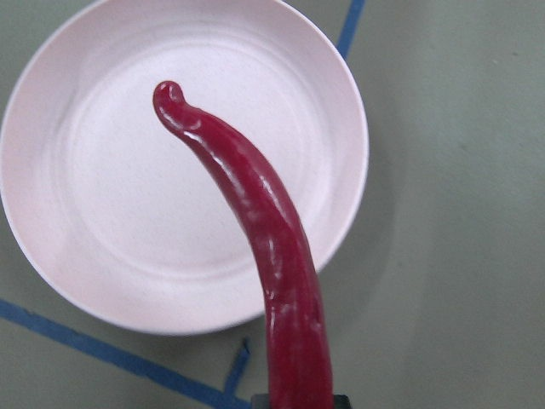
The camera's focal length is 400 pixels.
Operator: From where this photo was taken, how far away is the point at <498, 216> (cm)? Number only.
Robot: 26.1
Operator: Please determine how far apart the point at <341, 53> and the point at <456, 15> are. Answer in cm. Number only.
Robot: 9.7
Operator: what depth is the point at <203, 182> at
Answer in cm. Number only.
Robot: 25.6
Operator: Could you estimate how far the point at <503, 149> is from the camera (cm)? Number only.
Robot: 27.1
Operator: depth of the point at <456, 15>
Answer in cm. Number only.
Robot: 30.0
